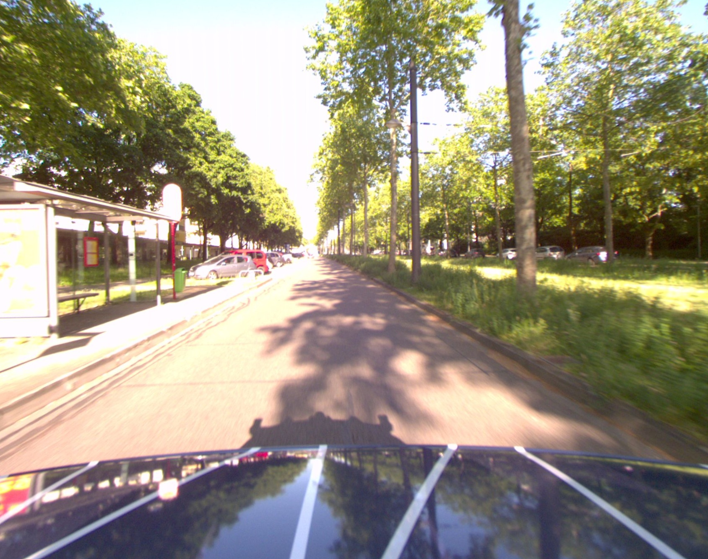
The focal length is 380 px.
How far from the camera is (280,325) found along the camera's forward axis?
8883mm

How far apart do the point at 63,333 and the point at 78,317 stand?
195cm

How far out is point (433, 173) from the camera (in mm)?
46224

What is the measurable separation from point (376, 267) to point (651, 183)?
20.7 m

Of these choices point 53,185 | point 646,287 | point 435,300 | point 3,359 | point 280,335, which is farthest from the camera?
point 53,185

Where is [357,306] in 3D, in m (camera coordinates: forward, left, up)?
(11.49, -0.03, -0.77)

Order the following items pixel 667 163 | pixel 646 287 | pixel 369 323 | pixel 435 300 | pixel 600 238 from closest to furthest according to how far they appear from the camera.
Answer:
1. pixel 369 323
2. pixel 435 300
3. pixel 646 287
4. pixel 667 163
5. pixel 600 238

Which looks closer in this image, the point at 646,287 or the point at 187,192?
the point at 646,287

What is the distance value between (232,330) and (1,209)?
467cm

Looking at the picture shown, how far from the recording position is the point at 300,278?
24494 mm

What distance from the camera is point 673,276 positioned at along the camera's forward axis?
51.7 feet

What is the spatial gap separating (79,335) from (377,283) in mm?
12481

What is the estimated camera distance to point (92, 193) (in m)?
19.5

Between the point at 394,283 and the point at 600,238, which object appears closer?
the point at 394,283

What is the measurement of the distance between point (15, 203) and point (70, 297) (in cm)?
344

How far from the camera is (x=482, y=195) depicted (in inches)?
2125

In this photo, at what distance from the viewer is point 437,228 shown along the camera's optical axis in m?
77.4

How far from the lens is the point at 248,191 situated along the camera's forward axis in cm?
3194

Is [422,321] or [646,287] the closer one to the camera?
[422,321]

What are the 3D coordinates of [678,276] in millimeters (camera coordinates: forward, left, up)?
(16249, -12681, 186)

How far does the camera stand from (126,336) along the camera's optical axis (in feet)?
23.2

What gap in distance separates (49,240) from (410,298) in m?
9.24

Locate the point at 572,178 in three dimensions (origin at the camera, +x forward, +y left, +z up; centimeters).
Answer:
(3848, -2102, 997)
